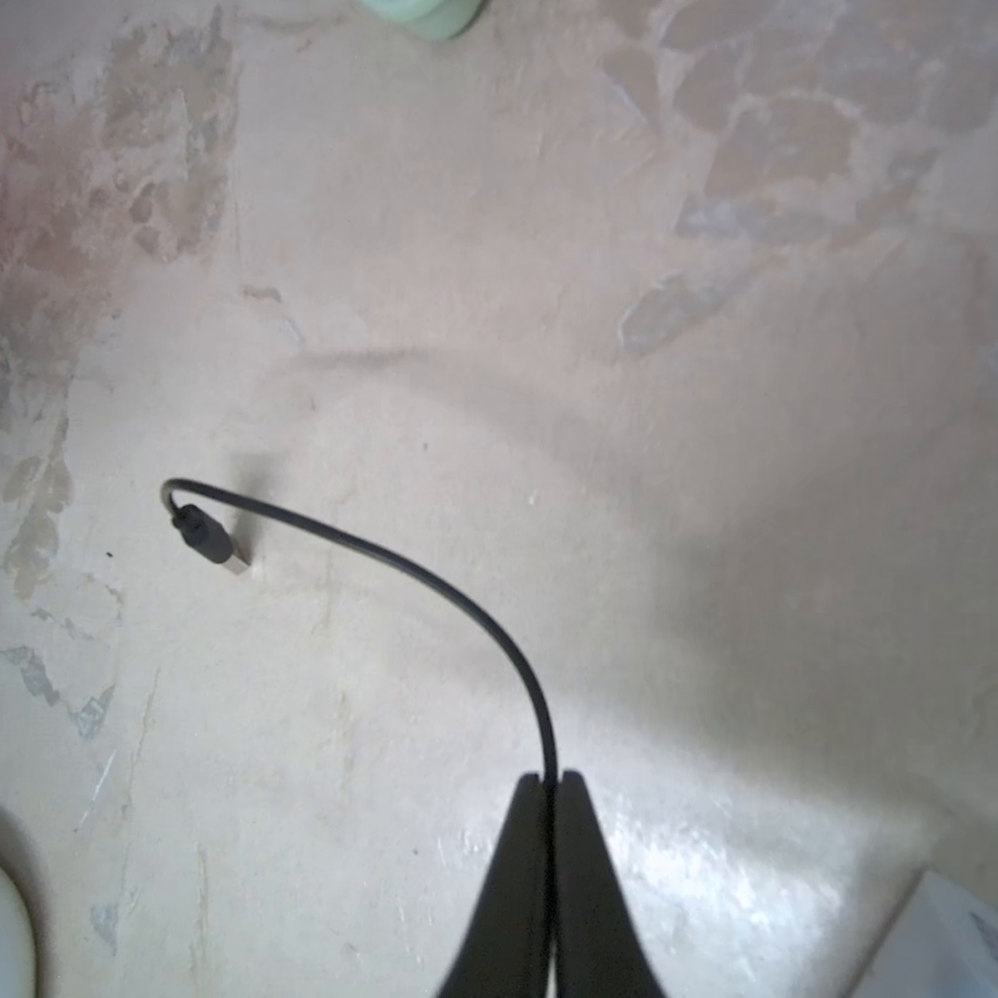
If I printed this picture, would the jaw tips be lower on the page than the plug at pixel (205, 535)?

Yes.

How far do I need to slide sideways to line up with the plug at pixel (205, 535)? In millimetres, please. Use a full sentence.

Compared with the fingertips, the plug at pixel (205, 535) sits off to the side by 110mm to the left.

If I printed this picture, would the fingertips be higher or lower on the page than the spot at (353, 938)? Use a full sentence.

In the picture, the fingertips appear higher than the spot at (353, 938).

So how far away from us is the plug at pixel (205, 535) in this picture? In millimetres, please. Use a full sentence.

The plug at pixel (205, 535) has a depth from the camera of 175mm.

